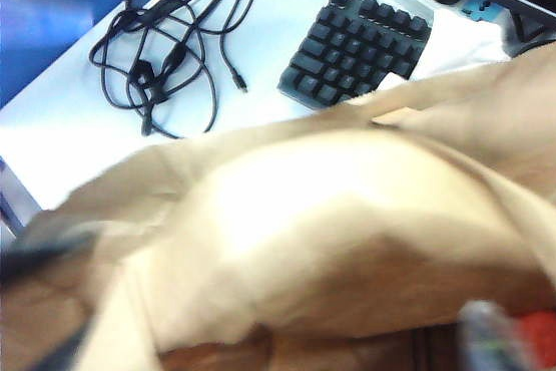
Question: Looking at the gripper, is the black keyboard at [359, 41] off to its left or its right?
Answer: Right!

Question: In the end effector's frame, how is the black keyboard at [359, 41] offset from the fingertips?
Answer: Right 3.6cm, then down 8.0cm, then forward 41.6cm

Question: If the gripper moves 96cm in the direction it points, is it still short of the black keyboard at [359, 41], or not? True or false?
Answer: false

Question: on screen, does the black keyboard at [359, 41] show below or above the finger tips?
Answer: Above

